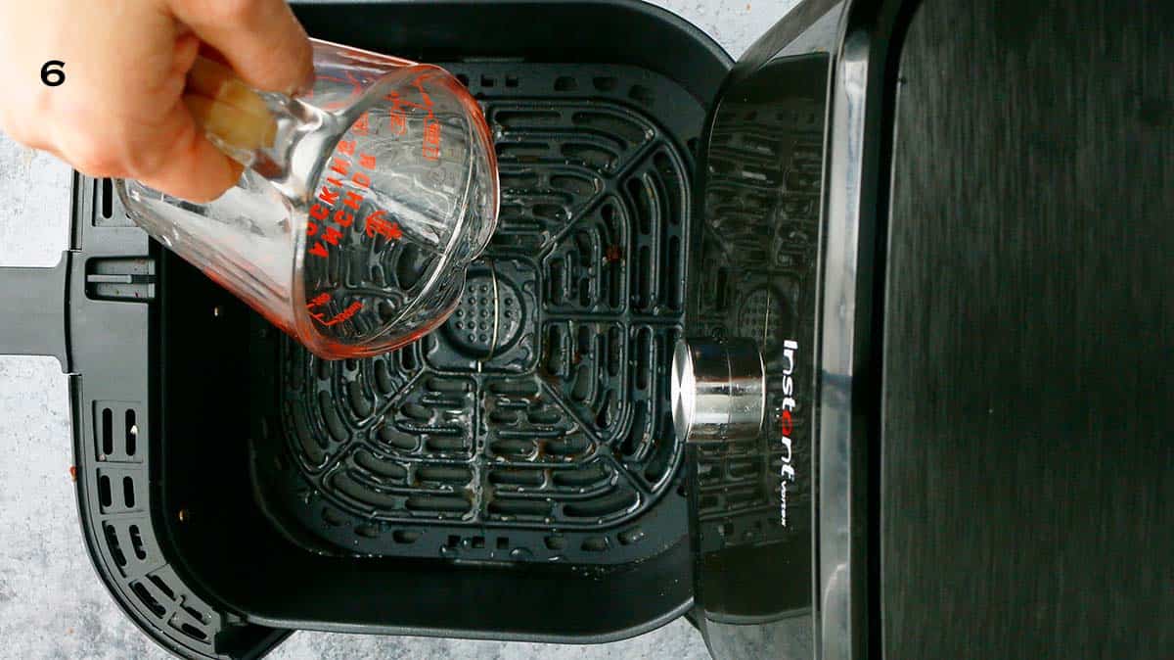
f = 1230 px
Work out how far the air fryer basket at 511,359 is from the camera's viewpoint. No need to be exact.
around 57 centimeters
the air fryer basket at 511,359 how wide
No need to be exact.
around 25 centimeters
